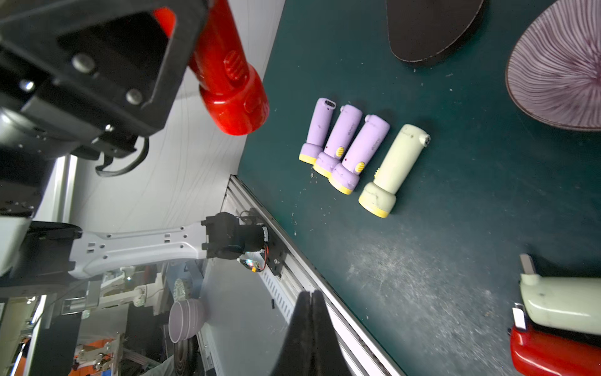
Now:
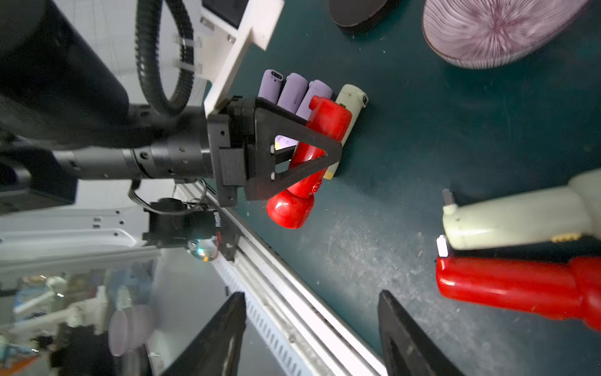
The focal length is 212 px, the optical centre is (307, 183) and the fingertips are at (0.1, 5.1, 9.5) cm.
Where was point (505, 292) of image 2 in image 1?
out of view
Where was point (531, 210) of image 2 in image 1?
out of view
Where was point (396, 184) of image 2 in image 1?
[460, 233]
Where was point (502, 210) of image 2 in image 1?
[598, 295]
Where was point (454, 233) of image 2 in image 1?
[537, 307]
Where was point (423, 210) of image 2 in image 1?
[492, 267]
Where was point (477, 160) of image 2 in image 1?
[564, 225]
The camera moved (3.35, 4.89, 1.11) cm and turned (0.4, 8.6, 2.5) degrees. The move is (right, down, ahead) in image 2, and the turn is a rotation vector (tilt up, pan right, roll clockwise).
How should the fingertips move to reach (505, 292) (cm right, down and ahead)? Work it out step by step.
Match in image 1: out of view, so can't triangulate
Estimated depth ≈ 16.6 cm
Right of the camera ≈ 15.5 cm
Down from the camera ≈ 8.0 cm
Offset = (right, down, depth) − fingertips = (15.5, 8.0, 16.6) − (0.1, 5.1, 9.5) = (15.4, 2.9, 7.1) cm
If I closed now, would that point be between the fingertips? no
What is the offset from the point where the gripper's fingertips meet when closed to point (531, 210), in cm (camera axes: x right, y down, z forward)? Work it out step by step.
Match in image 1: out of view, so can't triangulate
Estimated depth ≈ 16.2 cm
Right of the camera = (x − centre x) × depth ÷ focal length = (531 − 307) × 16.2 ÷ 212 = 17.1 cm
Down from the camera = (y − centre y) × depth ÷ focal length = (210 − 183) × 16.2 ÷ 212 = 2.1 cm
Offset = (right, down, depth) − fingertips = (17.1, 2.1, 16.2) − (0.1, 5.1, 9.5) = (17.0, -3.0, 6.7) cm
If I closed now, would that point be between the fingertips? no
